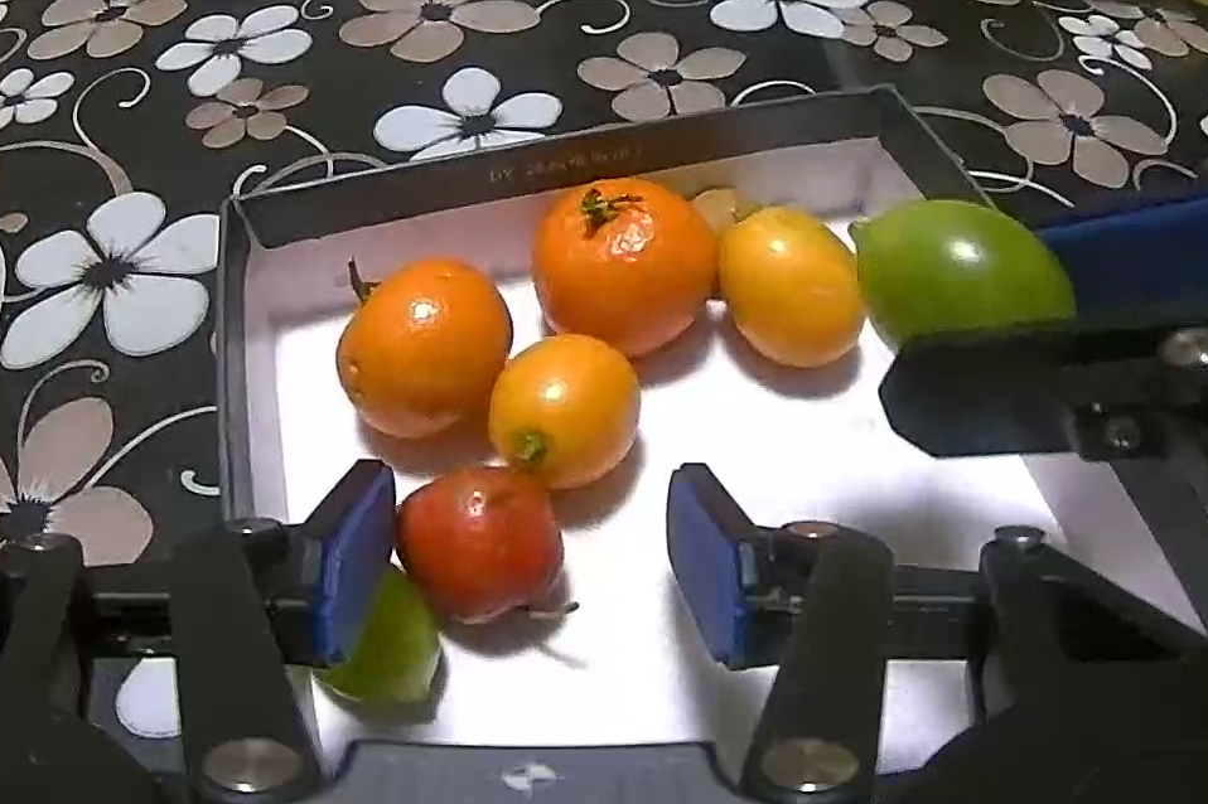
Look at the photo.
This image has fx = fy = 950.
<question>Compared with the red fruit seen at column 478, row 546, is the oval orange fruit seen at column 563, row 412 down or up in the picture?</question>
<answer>up</answer>
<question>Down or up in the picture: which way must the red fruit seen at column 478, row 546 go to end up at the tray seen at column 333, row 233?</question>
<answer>up</answer>
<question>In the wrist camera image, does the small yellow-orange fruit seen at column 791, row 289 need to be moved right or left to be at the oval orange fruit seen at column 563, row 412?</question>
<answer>left</answer>
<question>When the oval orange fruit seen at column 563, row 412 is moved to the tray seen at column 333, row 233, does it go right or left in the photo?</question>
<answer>left</answer>
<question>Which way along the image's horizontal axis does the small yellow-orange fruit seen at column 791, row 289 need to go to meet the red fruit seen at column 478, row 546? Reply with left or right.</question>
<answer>left</answer>
